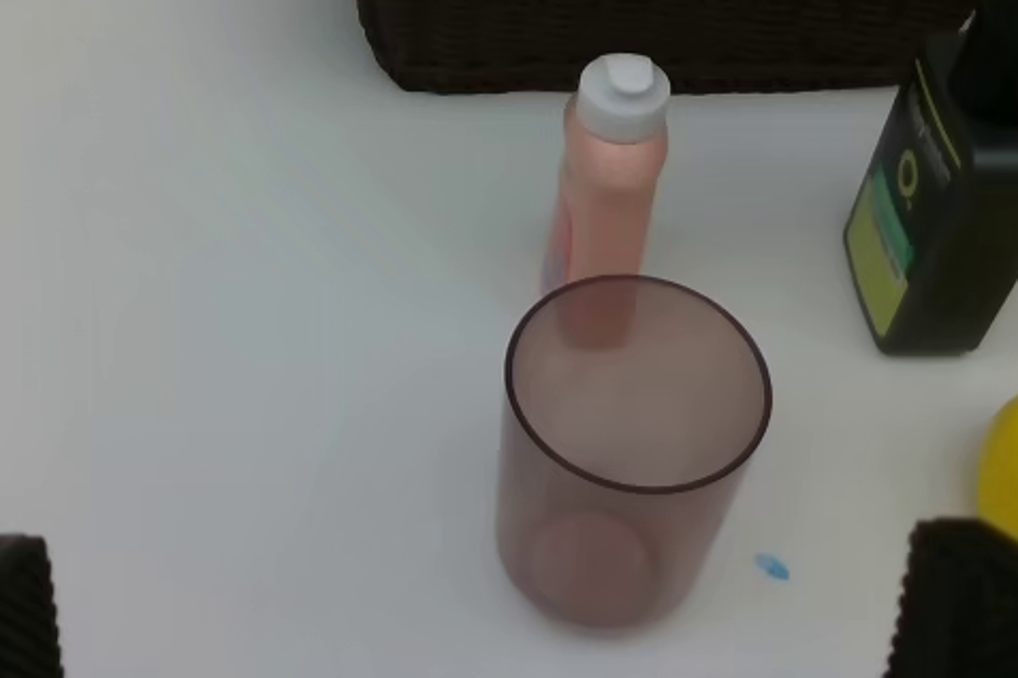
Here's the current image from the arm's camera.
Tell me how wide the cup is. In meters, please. 0.065
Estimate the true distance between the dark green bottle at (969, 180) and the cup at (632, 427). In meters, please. 0.129
